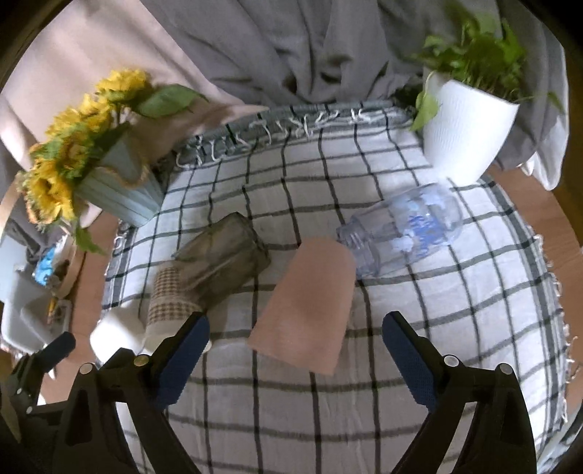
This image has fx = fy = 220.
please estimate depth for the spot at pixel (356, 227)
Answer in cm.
18.9 centimetres.
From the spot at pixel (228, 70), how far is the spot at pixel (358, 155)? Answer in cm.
28.9 centimetres.
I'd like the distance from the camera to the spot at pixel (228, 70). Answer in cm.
30.3 centimetres.
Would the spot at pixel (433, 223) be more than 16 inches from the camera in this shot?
No.
